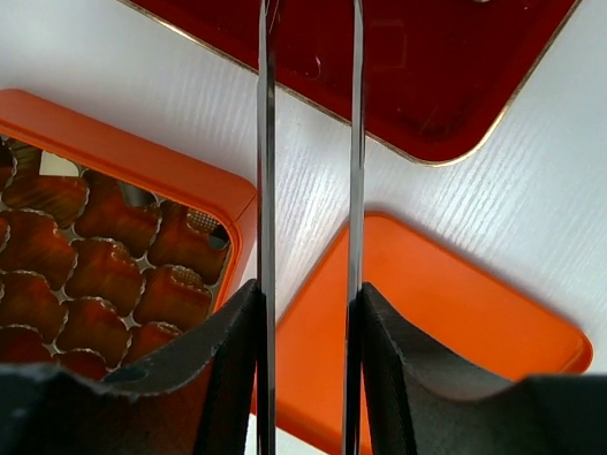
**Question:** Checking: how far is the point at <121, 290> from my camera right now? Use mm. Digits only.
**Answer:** 285

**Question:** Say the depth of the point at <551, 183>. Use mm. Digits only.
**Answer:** 253

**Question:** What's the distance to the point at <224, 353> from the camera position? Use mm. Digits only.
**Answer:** 87

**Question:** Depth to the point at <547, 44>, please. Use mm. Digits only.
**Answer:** 212

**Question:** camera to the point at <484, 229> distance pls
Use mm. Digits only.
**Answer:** 269

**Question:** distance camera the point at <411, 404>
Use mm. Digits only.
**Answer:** 65

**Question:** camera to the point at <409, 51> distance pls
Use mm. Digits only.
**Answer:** 238

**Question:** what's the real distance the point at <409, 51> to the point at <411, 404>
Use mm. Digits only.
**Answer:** 214

